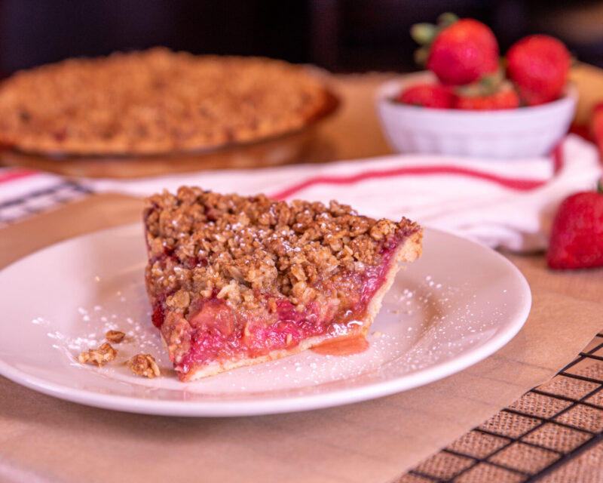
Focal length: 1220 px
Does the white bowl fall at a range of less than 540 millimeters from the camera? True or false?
false

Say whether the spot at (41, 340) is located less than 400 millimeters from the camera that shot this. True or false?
false

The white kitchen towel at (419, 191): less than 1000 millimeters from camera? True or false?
true

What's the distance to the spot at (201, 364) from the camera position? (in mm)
507 millimeters

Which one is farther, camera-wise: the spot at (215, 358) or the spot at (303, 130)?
the spot at (303, 130)

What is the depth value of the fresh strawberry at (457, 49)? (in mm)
703 millimeters

